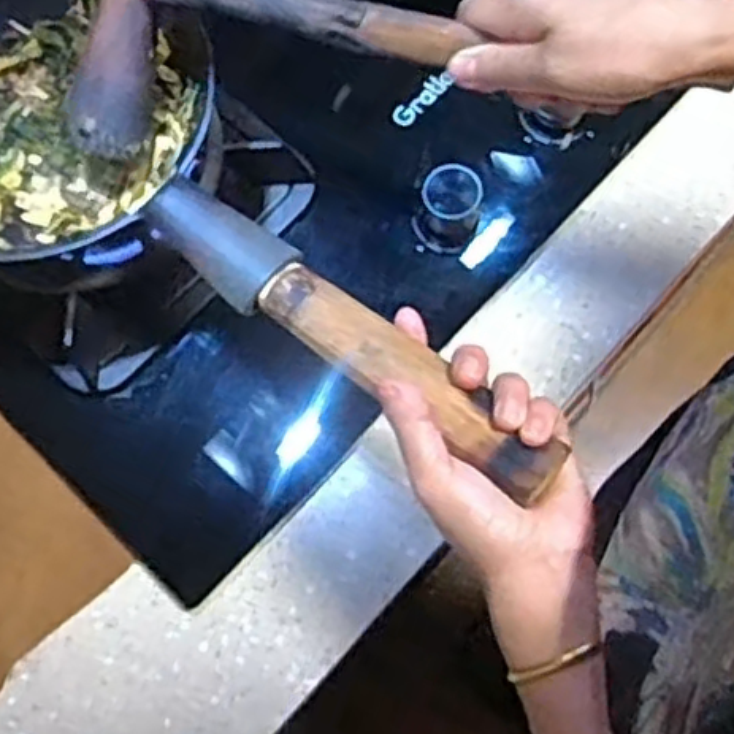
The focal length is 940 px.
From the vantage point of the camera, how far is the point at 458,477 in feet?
1.487

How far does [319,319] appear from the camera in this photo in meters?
0.497

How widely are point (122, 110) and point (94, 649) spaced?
34.3 cm

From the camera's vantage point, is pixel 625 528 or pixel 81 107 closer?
pixel 625 528

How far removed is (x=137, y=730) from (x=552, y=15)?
1.611ft

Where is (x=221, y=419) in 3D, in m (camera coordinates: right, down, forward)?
(-0.101, 0.036, 0.662)

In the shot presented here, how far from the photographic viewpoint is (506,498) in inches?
17.85

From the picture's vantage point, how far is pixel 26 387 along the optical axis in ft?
2.196

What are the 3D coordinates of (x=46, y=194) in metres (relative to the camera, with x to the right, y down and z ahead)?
(-0.210, -0.114, 0.620)

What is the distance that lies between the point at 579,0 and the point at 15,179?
38.4cm

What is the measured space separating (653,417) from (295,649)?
3.146ft

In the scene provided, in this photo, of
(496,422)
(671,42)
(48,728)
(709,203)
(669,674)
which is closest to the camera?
(669,674)

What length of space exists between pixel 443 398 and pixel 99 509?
293 mm

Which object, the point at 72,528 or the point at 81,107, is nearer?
the point at 81,107

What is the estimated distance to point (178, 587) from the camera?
63.5cm

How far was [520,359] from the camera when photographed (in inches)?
26.00

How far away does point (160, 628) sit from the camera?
629mm

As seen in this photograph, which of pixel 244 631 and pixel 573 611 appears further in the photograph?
pixel 244 631

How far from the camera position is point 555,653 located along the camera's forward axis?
16.99 inches

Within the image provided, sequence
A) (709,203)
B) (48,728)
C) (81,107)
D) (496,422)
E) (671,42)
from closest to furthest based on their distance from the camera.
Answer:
(671,42)
(496,422)
(81,107)
(48,728)
(709,203)

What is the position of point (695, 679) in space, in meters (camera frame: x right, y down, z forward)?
(0.111, 0.105, 0.320)

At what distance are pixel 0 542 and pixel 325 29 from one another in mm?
401

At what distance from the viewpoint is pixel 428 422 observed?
460 mm
